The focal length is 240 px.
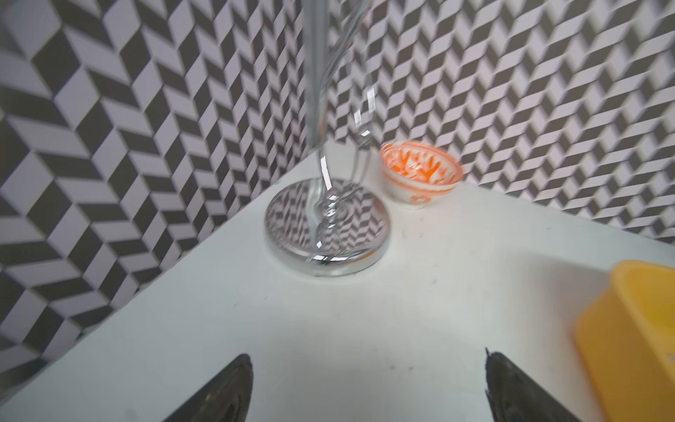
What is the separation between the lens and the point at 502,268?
284mm

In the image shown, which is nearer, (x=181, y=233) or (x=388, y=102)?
(x=181, y=233)

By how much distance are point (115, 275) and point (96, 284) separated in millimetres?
14

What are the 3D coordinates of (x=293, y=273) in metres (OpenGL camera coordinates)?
(-0.060, -0.051, -0.247)

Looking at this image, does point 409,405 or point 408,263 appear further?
point 408,263

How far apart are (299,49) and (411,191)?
0.28 meters

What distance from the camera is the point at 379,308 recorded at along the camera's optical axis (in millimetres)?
227

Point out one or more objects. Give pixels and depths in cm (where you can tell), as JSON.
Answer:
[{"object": "small orange-patterned bowl", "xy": [420, 174]}, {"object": "box", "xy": [628, 329], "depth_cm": 16.5}, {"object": "chrome wire stand", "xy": [329, 225]}]

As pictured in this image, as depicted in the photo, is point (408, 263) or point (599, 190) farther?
point (599, 190)

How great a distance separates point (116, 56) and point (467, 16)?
0.40 m

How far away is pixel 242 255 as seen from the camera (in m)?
0.26

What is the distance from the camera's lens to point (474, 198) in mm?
404

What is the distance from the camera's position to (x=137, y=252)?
0.24 metres

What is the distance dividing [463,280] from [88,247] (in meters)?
0.36

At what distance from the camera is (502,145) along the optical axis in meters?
0.39

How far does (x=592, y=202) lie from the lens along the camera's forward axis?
0.39m

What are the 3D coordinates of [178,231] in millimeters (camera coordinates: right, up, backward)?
(-201, -12, -274)

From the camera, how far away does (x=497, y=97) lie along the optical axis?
361mm
